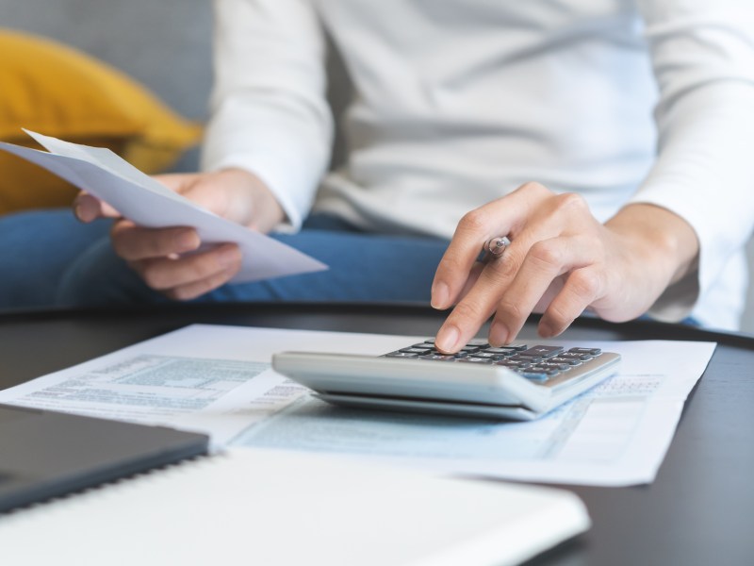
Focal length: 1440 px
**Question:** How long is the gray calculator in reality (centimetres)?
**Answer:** 17.5 centimetres

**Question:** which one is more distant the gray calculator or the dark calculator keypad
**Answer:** The dark calculator keypad

